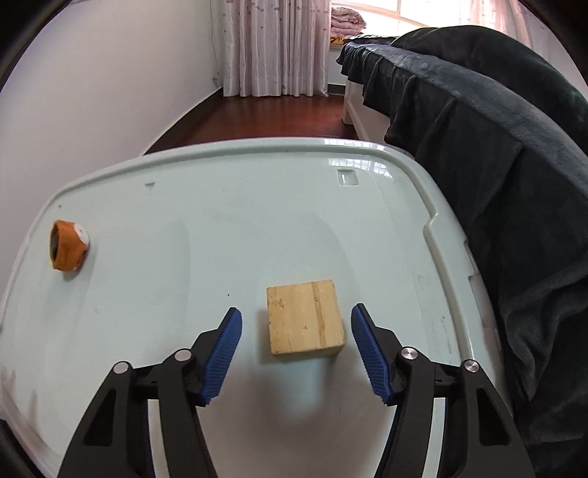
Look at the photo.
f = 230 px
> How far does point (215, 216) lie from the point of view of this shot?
7.4 inches
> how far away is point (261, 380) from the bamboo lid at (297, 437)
There isn't a bamboo lid in this view.
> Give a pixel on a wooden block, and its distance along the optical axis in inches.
(305, 321), 4.1 inches
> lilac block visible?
Nope
